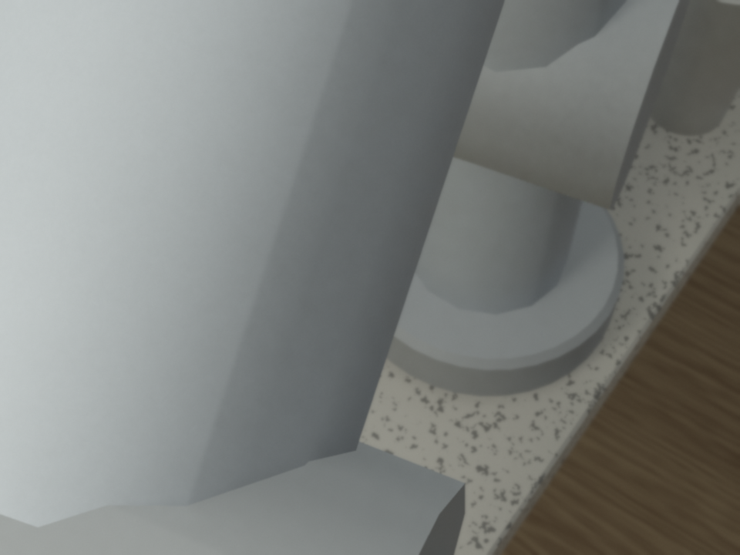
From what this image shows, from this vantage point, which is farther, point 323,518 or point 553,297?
point 553,297

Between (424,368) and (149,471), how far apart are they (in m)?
0.452

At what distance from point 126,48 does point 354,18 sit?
3.2 centimetres

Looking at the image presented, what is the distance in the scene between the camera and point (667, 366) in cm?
167.7

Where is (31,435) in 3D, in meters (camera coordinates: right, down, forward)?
(-0.047, 0.022, 0.171)

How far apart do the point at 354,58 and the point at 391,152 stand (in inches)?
0.63

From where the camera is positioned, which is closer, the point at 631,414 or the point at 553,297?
the point at 553,297

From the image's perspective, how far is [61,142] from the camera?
6.75 inches

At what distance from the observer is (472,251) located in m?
0.579

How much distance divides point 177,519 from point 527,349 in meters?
0.448

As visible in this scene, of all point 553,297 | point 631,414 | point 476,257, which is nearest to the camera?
point 476,257

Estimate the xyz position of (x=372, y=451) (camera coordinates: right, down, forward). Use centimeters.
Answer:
(0.0, 2.9, 20.9)

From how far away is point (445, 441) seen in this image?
61.9cm

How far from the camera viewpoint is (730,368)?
1.677 meters

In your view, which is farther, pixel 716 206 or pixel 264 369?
pixel 716 206

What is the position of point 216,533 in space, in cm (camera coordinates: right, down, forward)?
(-2.1, 3.6, 17.2)

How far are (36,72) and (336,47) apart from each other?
42 mm

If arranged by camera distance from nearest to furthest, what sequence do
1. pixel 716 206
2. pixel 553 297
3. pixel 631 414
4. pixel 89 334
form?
1. pixel 89 334
2. pixel 553 297
3. pixel 716 206
4. pixel 631 414

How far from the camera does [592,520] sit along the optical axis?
61.03 inches

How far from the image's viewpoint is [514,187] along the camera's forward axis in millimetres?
535

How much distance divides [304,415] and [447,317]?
436mm

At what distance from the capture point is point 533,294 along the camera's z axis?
614 millimetres

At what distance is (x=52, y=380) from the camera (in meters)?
0.171
